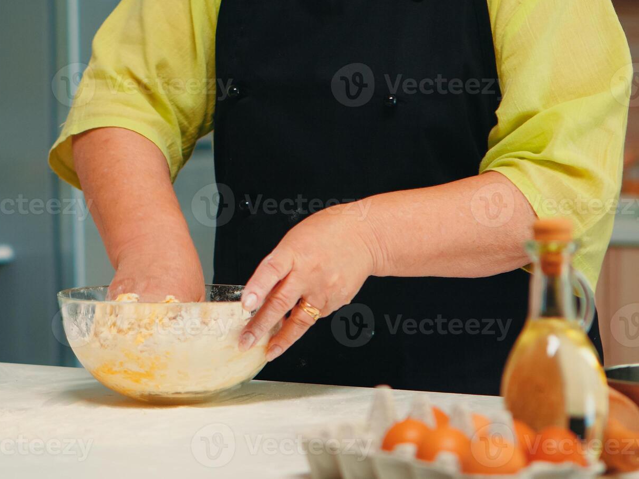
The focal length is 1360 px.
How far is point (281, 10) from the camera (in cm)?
180.8
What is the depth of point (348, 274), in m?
1.452
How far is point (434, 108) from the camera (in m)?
1.706
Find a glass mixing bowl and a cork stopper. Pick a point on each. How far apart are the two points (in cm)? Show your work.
Glass mixing bowl: at (162, 344), depth ≈ 140.9 cm
Cork stopper: at (555, 236), depth ≈ 108.2 cm
Difference in the image plane ≈ 33.8 cm
Depth difference = 140.9 - 108.2 = 32.7 cm
Total distance = √(difference in the image plane² + depth difference²) = √(33.8² + 32.7²) = 47.0 cm
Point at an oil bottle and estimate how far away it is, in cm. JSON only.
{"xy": [557, 344], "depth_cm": 109.6}
